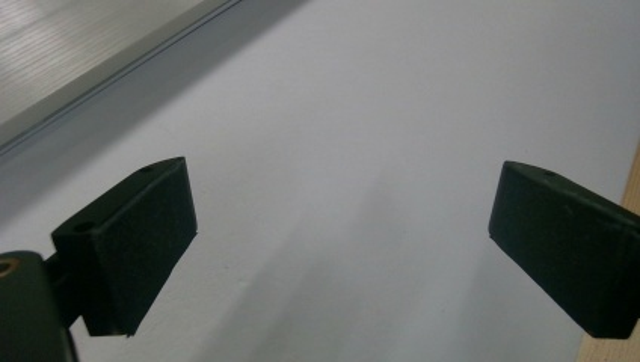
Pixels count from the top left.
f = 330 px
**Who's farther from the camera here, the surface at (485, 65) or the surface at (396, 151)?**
the surface at (485, 65)

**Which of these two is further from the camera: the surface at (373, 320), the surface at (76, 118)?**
the surface at (76, 118)

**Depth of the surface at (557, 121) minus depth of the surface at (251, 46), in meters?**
-0.030m

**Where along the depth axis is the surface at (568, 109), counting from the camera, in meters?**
0.197m

